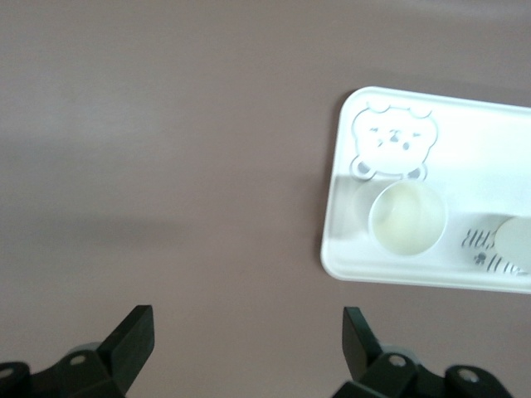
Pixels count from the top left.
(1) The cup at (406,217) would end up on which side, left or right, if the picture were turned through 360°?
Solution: Right.
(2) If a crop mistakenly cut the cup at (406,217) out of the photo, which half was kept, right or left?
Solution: Left.
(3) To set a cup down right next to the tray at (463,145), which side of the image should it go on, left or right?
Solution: Right.
